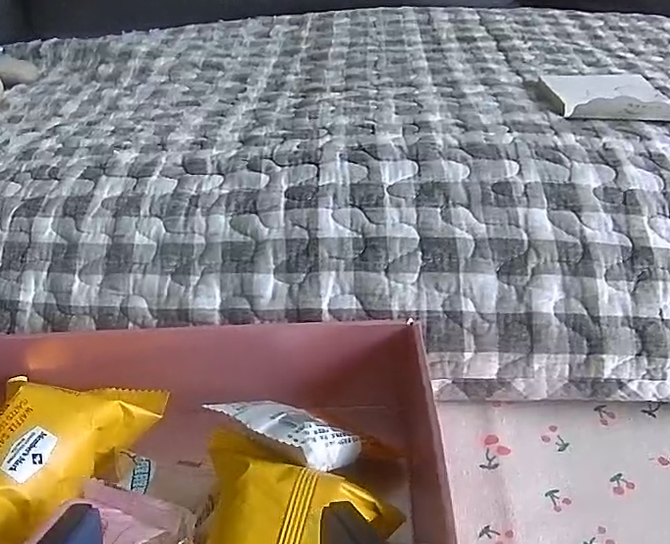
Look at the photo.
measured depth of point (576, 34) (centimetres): 62
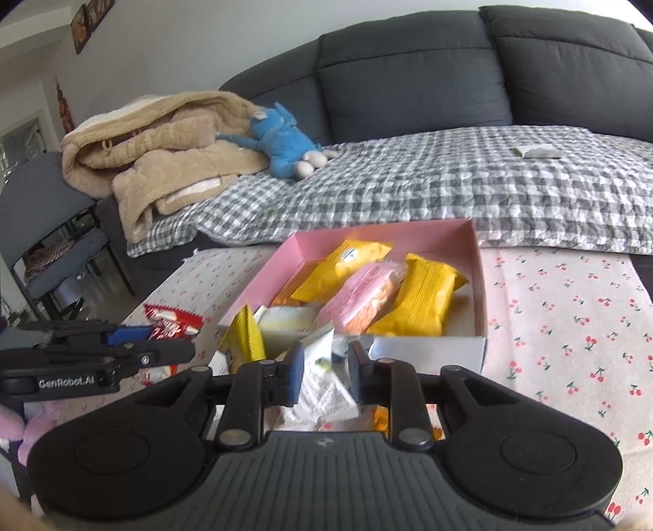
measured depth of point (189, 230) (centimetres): 67
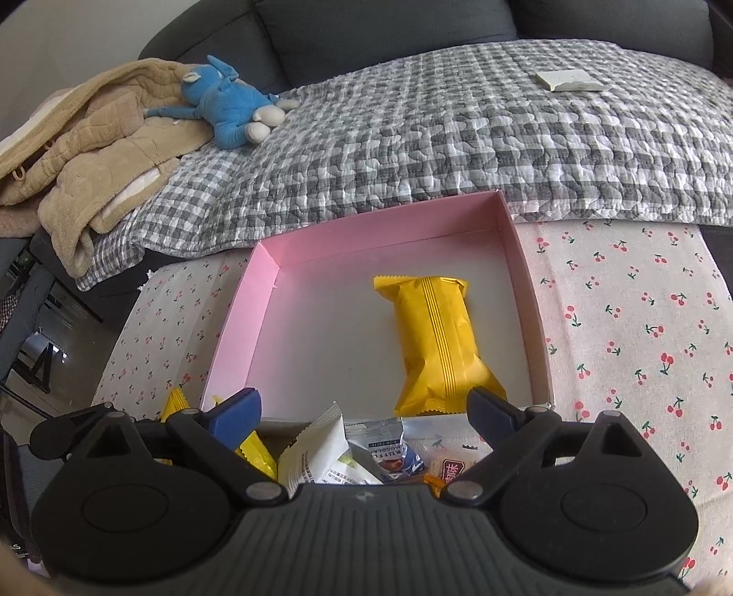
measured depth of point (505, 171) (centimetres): 28
